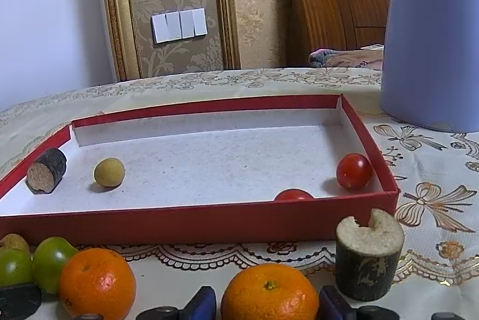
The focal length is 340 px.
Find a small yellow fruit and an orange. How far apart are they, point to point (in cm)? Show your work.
Small yellow fruit: pixel (109, 172), depth: about 27.1 cm
Orange: pixel (270, 304), depth: about 11.9 cm
Difference across the image: about 15.1 cm
Depth difference = 27.1 - 11.9 = 15.2 cm
Straight-line distance = sqrt(difference across the image^2 + depth difference^2) = sqrt(15.1^2 + 15.2^2) = 21.4 cm
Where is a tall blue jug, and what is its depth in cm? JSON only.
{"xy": [442, 70], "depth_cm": 32.1}
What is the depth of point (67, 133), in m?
0.345
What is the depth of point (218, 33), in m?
1.015
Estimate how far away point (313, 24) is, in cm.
110.3
